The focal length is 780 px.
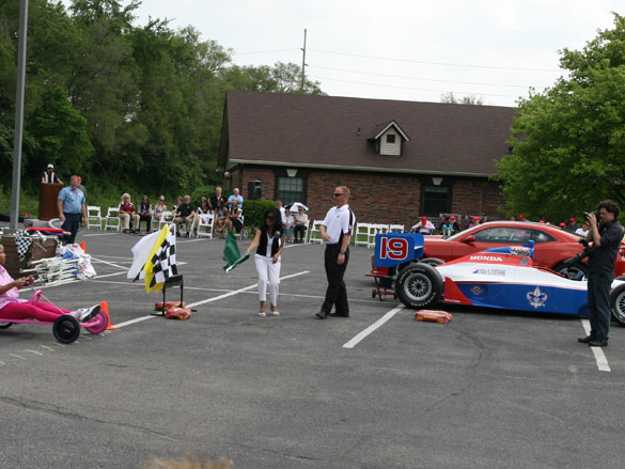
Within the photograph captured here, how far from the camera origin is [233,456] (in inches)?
200

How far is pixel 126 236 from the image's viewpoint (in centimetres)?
2903

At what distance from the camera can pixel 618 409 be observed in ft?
23.0

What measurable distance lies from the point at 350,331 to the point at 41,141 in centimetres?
4531

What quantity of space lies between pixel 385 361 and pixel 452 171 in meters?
33.1

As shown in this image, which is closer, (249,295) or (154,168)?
(249,295)

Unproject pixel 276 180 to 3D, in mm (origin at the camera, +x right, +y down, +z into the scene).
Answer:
(-1915, -2862, 40753)

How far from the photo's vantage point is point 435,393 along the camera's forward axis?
23.7ft

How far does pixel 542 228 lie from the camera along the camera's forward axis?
60.7 feet

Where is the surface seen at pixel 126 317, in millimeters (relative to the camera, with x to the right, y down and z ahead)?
(-2605, 1168, 10759)

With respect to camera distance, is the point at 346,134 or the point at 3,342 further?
the point at 346,134

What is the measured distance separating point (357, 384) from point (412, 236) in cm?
773

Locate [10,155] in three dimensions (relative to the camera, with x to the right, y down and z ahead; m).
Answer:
(-19.41, -5.08, 48.99)

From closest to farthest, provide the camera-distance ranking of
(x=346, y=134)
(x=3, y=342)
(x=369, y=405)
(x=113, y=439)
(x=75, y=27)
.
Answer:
(x=113, y=439), (x=369, y=405), (x=3, y=342), (x=346, y=134), (x=75, y=27)

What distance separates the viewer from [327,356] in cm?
879

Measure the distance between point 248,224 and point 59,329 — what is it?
26.5m

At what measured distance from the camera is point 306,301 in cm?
1362

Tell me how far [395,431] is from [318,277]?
1212 centimetres

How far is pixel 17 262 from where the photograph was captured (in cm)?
1390

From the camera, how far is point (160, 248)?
1079 cm

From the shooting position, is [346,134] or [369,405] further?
[346,134]

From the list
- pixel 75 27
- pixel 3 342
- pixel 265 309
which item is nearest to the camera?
pixel 3 342

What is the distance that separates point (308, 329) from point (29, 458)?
6.04 meters
